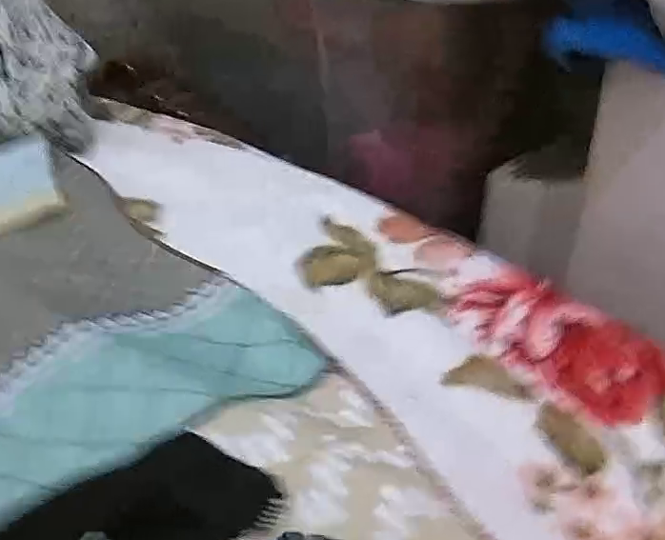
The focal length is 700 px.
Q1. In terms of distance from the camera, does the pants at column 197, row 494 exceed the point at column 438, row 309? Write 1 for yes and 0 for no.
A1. 0

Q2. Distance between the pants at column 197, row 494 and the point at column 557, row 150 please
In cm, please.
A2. 31.6 centimetres

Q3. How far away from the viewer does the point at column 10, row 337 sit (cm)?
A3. 32.6 centimetres

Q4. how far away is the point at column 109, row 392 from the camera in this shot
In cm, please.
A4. 29.5 centimetres

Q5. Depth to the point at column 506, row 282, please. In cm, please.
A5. 39.1 centimetres

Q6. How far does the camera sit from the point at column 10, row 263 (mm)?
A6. 383 millimetres

